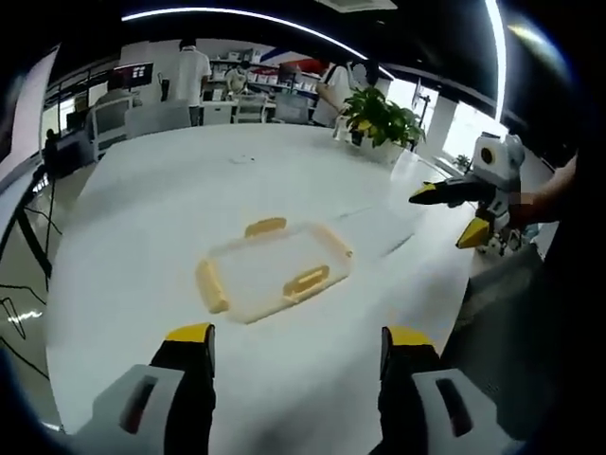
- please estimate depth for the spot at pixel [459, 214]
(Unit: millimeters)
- About 594 mm
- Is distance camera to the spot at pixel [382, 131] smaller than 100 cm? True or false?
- True
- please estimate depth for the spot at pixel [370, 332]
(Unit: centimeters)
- About 19.8 cm
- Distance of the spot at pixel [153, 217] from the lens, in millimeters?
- About 268 mm
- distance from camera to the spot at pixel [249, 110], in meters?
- About 2.659 m
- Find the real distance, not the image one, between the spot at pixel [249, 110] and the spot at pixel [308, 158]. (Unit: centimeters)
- About 278.5 cm
